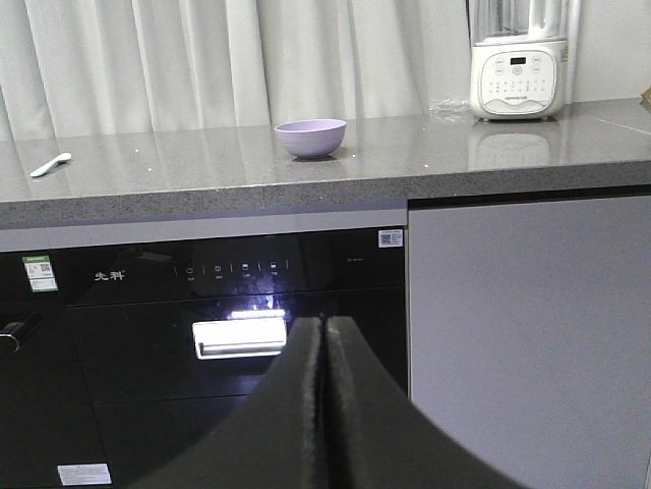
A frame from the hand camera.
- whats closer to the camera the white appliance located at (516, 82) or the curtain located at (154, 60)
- the white appliance
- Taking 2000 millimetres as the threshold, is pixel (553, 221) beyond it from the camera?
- no
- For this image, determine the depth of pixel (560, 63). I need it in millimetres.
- 1073 millimetres
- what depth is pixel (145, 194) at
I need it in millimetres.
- 798 millimetres
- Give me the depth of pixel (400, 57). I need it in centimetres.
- 133.6 centimetres
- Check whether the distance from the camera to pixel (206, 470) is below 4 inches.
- yes
